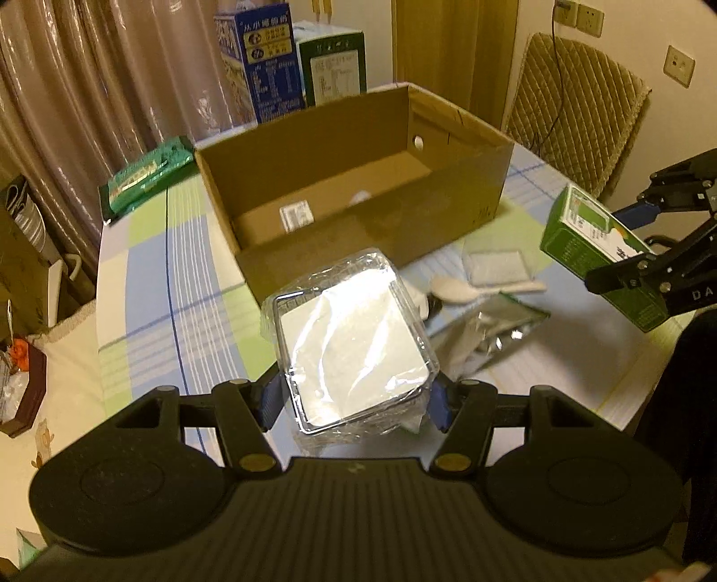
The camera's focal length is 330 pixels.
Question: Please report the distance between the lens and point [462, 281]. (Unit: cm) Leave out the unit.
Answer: 38

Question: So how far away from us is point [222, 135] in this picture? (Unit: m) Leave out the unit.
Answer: 0.65

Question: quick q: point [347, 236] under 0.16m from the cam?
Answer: No.

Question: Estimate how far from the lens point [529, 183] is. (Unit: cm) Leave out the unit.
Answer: 50

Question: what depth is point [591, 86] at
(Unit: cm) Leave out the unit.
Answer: 63

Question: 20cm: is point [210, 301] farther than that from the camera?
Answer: Yes.

